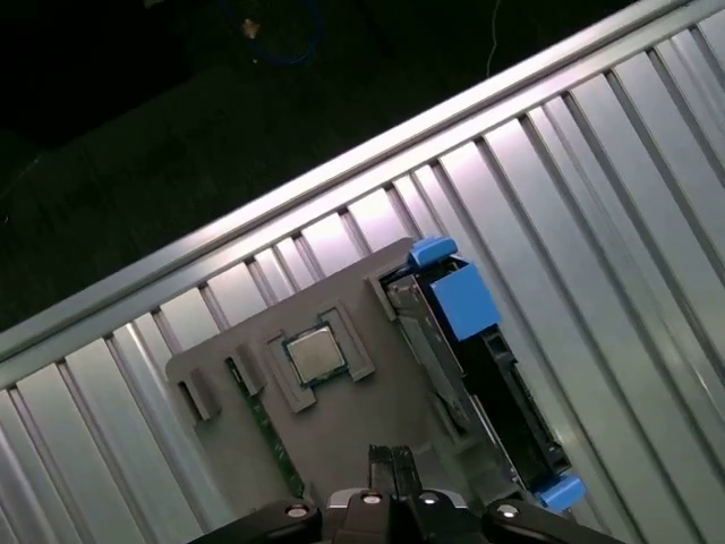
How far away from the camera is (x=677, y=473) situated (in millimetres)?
335

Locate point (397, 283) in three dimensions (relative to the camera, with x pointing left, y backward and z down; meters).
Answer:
(-0.019, -0.253, 0.004)

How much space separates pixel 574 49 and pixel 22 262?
1302mm

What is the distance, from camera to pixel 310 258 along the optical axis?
13.41 inches

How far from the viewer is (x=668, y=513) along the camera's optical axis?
1.096 ft

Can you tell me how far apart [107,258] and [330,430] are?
1033mm

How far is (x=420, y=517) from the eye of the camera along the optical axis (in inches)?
4.10

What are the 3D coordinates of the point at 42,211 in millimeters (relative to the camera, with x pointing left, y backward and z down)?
(818, -1131, -169)

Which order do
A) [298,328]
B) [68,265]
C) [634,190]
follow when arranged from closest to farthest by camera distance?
[298,328]
[634,190]
[68,265]

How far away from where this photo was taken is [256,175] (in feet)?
3.749

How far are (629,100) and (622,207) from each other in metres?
0.087

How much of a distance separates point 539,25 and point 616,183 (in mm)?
1076

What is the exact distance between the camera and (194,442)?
324mm

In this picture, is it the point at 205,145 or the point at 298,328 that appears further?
the point at 205,145

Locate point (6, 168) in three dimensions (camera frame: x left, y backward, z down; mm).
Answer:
(912, -1132, -279)

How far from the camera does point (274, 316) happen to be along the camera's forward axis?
0.325 meters

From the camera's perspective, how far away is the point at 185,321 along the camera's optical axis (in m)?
0.330

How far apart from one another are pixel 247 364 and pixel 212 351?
3.4 centimetres

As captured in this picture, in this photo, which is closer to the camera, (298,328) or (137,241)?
(298,328)

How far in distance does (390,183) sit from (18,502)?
35.6 cm

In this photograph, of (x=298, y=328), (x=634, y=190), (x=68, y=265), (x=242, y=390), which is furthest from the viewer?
(x=68, y=265)

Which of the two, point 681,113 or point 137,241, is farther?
point 137,241

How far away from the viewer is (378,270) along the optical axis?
31.6 cm
